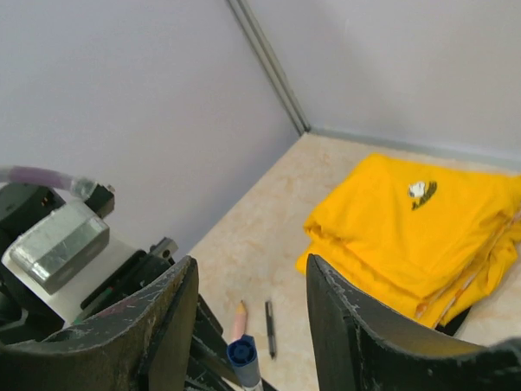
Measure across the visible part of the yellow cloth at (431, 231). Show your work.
Real span ≈ 27.9 cm
Edge pixels: (334, 189), (510, 265)
Apparent span = √((510 - 334)² + (265 - 189)²) = 192 px
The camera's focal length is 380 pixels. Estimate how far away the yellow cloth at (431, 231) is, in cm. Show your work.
Depth = focal length · real span / apparent span = 380 · 27.9 / 192 = 55.2 cm
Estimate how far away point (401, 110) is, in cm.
72.7
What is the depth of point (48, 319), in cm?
29.4
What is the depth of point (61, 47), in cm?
65.9
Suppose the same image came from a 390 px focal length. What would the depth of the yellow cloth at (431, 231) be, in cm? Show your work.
Depth = focal length · real span / apparent span = 390 · 27.9 / 192 = 56.7 cm
